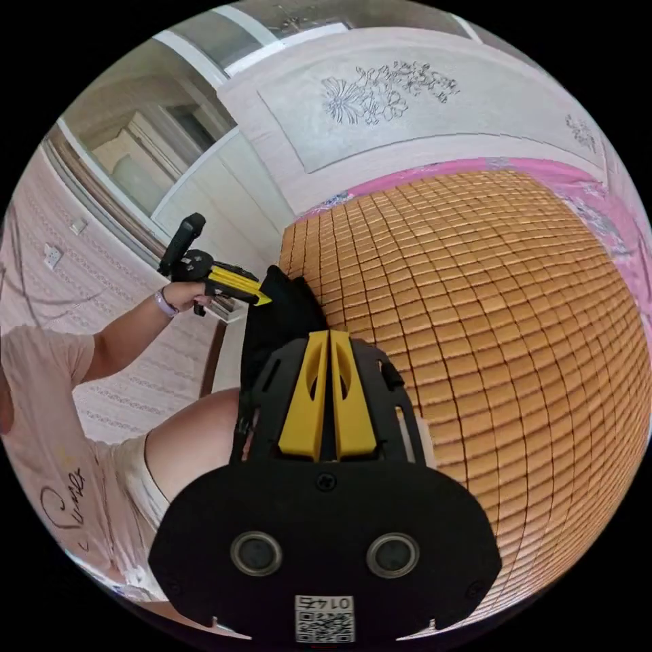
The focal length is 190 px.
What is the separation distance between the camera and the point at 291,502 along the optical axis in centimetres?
3.9

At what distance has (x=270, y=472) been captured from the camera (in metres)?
0.04

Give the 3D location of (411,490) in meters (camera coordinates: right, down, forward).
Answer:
(0.024, 0.044, 0.039)

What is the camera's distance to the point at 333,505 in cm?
3.8

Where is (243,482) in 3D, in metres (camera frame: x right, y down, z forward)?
(-0.024, 0.043, 0.042)

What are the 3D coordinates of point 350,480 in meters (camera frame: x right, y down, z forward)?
(0.007, 0.041, 0.044)

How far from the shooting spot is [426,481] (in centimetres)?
4.1

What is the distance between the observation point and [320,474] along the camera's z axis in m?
0.05

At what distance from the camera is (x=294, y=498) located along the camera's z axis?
40 mm

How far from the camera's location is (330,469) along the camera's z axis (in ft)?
0.15

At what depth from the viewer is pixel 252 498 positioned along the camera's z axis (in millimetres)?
38

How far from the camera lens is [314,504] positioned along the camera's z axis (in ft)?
0.13
